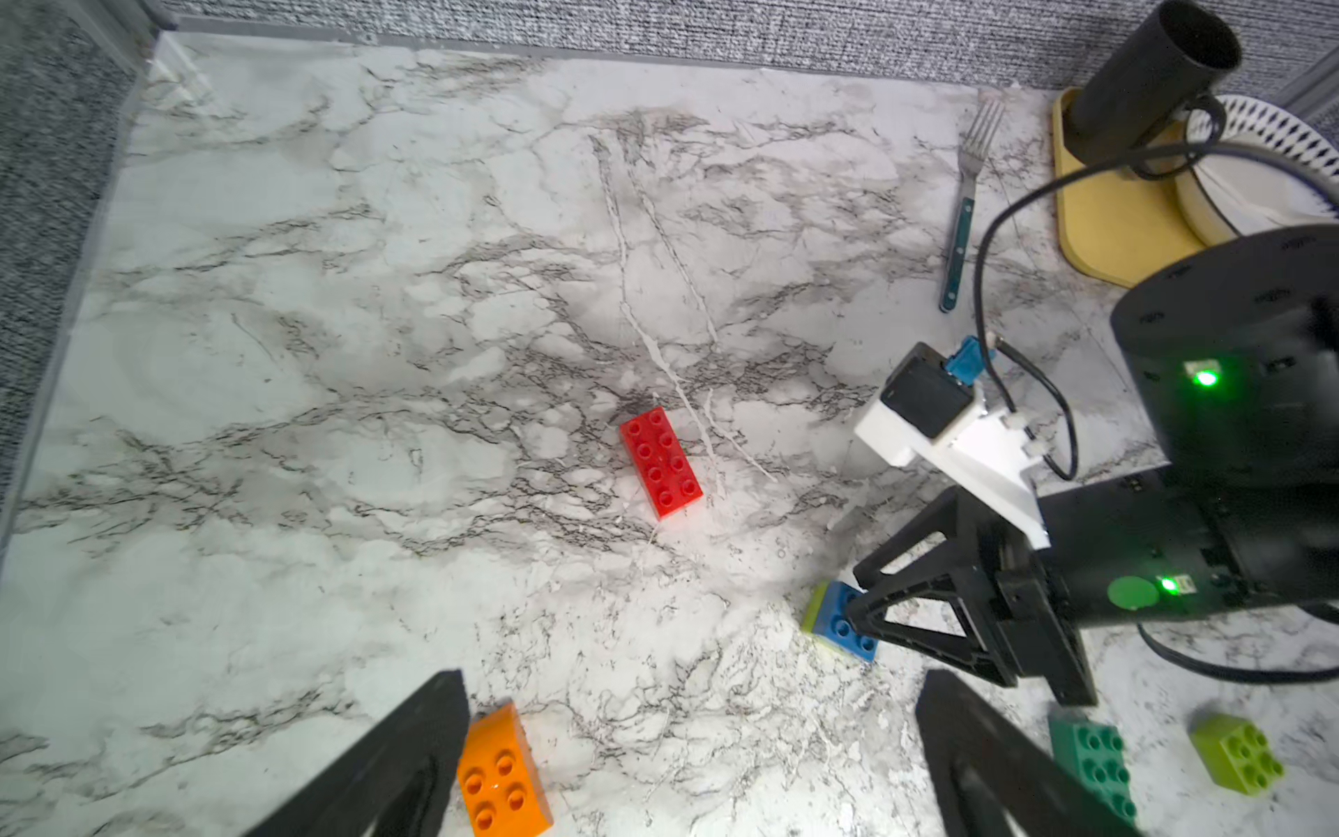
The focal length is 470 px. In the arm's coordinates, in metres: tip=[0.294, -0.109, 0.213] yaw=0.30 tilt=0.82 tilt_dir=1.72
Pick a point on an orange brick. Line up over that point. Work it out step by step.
Orange brick: at (499, 780)
Where the gripper would land: (632, 633)
Gap right in the picture ≈ -0.067 m
Gap up in the picture ≈ -0.063 m
Picture right, in the arm's axes = (cos(yaw), sin(yaw)) = (cos(0.30), sin(0.30)) = (0.955, 0.296)
Picture up, in the arm's axes = (-sin(yaw), cos(yaw)) = (-0.296, 0.955)
Move = gap right × picture right + gap up × picture up = -0.067 × (0.955, 0.296) + (-0.063) × (-0.296, 0.955) = (-0.045, -0.080) m
Goal = tip + move = (0.294, -0.109) + (-0.045, -0.080) = (0.249, -0.189) m
Distance to move = √((-0.045)² + (-0.080)²) = 0.092 m
Lined up to begin with (within 0.02 m)? 0.092 ≥ 0.02, so no
